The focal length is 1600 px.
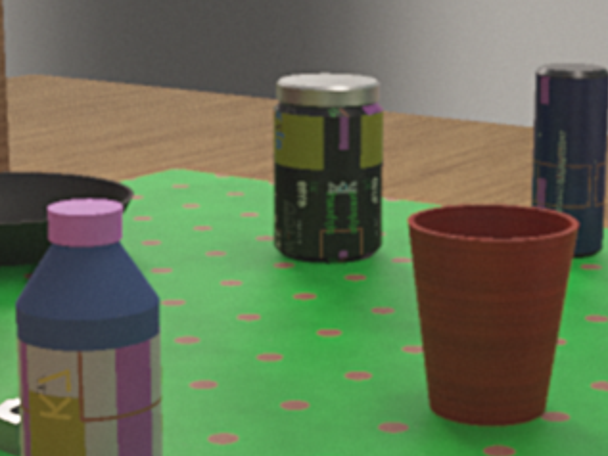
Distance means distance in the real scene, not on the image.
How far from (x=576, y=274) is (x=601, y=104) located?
0.401 feet

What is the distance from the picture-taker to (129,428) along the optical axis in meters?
0.659

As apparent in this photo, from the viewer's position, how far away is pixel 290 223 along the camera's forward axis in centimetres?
110.8

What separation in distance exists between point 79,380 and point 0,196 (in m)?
0.587

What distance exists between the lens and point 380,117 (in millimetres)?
1106

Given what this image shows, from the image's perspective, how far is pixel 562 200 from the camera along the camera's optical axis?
3.649ft

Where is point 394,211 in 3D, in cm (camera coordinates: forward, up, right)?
(128.0, 1.3, 7.2)

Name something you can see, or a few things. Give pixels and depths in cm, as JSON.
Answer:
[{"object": "cup", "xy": [490, 307], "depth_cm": 76.3}, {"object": "jar", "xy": [328, 167], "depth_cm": 108.9}, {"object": "can", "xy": [572, 148], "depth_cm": 110.3}]

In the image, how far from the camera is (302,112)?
108.8cm

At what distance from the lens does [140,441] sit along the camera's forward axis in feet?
2.179

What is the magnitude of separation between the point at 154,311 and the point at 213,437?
0.129 m

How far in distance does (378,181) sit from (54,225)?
48.6 centimetres

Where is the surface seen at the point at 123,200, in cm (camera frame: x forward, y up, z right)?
(115.6, 2.0, -12.9)

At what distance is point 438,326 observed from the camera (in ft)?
2.561

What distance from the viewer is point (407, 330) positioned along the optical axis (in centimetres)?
95.0
